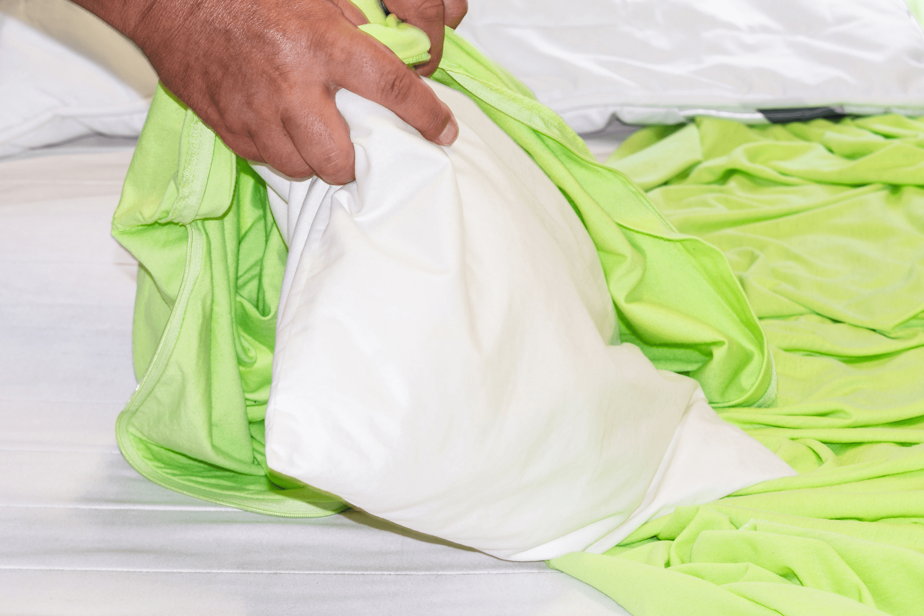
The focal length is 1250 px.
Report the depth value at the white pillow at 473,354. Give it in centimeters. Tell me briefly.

Roughly 83.9 cm.

